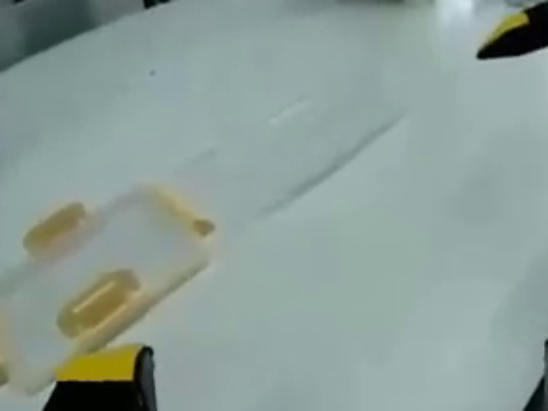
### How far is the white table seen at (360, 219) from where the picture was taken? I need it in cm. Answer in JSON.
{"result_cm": 27.8}

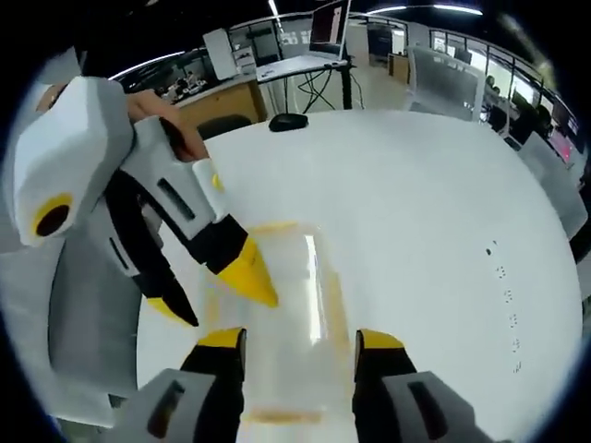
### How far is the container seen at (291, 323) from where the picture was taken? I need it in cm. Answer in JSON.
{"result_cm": 20.4}

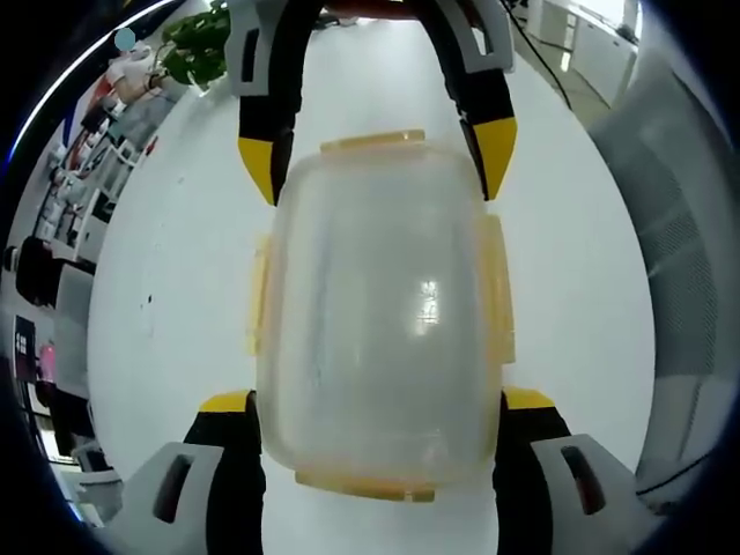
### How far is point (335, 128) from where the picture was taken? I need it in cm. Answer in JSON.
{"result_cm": 23.8}

